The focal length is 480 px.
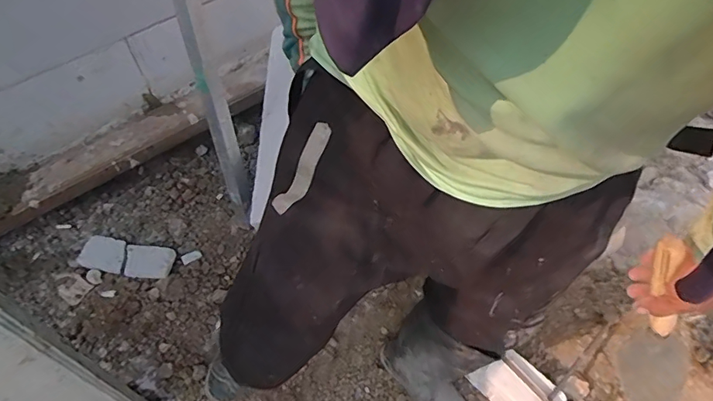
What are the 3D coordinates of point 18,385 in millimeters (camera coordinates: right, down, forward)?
(-445, 244, 627)

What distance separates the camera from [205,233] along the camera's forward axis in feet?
3.816

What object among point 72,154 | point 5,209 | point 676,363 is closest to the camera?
point 676,363

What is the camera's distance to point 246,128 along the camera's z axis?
133.4 cm

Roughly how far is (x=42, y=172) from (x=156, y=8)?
18.54 inches

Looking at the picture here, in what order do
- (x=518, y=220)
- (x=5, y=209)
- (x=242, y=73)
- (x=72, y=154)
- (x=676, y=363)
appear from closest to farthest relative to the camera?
(x=518, y=220) < (x=676, y=363) < (x=5, y=209) < (x=72, y=154) < (x=242, y=73)

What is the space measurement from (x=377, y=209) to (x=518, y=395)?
2.543ft

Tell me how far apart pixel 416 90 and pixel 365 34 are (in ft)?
0.463

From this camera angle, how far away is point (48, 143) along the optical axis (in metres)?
1.173

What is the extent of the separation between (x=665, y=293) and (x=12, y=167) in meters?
1.335

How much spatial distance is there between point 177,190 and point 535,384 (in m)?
0.994

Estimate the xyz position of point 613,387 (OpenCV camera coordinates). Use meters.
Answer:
(0.610, 0.445, 1.131)

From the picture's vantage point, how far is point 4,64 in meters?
1.019

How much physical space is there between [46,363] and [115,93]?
0.776 metres

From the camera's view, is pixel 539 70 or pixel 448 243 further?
pixel 448 243

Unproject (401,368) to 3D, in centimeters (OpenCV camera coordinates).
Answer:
(9.7, 36.2, 102.2)

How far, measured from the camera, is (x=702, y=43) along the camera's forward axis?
0.719ft

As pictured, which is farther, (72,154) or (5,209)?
(72,154)

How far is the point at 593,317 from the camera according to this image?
1.194m

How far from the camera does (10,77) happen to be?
104.2 centimetres

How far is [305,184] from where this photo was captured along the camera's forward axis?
47.2 cm

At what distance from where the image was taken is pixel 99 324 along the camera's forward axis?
39.93 inches

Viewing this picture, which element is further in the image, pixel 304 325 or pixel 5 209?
pixel 5 209
